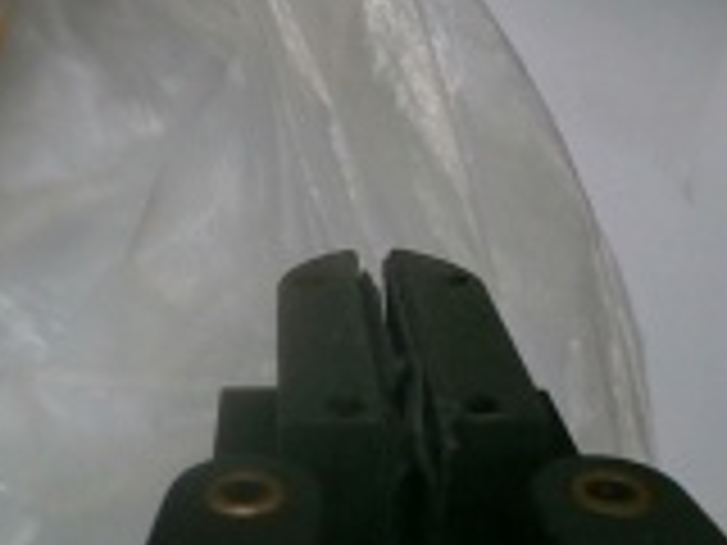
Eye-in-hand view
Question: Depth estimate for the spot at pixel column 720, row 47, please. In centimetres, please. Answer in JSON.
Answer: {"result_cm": 21.3}

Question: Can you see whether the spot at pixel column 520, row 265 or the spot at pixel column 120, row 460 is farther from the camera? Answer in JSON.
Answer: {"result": "spot at pixel column 520, row 265"}

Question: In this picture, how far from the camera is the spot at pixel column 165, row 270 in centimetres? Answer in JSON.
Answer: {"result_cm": 15.1}

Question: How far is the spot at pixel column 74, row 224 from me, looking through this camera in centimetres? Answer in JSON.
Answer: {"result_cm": 15.5}

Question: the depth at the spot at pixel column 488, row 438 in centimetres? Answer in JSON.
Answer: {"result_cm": 7.7}

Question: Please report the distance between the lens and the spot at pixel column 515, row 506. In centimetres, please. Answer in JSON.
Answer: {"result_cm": 7.5}

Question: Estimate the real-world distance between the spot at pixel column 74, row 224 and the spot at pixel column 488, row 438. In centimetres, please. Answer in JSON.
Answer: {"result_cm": 9.8}

